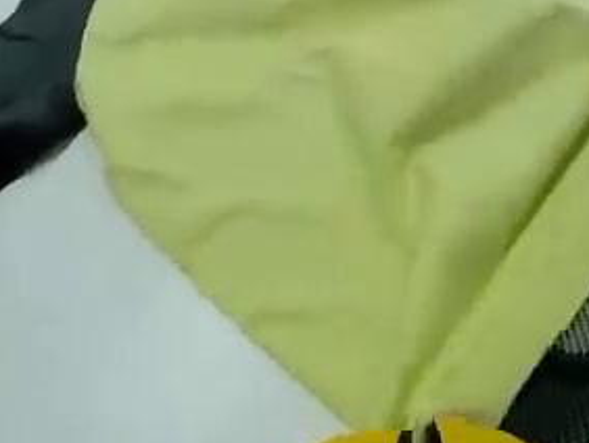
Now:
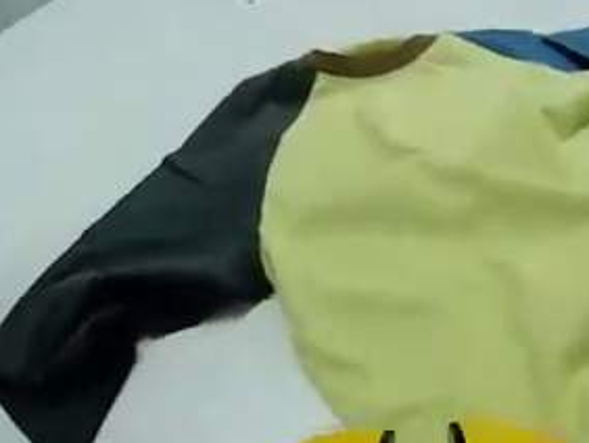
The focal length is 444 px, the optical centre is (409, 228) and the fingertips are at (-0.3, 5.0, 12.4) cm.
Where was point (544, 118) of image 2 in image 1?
out of view
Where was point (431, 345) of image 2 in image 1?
[248, 144]
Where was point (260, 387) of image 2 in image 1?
[76, 226]
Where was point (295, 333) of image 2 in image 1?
[106, 158]
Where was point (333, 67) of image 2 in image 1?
out of view
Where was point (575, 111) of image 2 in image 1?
out of view
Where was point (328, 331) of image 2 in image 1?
[141, 149]
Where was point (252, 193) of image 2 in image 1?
[74, 33]
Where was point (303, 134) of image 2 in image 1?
out of view
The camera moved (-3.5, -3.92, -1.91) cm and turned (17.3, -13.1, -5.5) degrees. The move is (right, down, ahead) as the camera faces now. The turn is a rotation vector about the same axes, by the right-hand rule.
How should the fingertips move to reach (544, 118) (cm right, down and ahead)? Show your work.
Match in image 1: out of view, so can't triangulate
Depth by eye: about 29.8 cm
Right of the camera: about 9.6 cm
Down from the camera: about -7.8 cm
From the fingertips = (right, down, depth) - fingertips = (9.6, -7.8, 29.8) - (-0.3, 5.0, 12.4) = (9.9, -12.8, 17.4) cm
Between the fingers? no
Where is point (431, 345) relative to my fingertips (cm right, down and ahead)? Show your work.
Match in image 1: (248, 144)
Lens distortion: too large to triangulate
Depth by eye: about 20.4 cm
Right of the camera = (x - centre x) * depth / focal length = (431 - 409) * 20.4 / 444 = 1.0 cm
Down from the camera = (y - centre y) * depth / focal length = (345 - 228) * 20.4 / 444 = 5.4 cm
From the fingertips = (right, down, depth) - fingertips = (1.0, 5.4, 20.4) - (-0.3, 5.0, 12.4) = (1.3, 0.4, 8.0) cm
Between the fingers? no
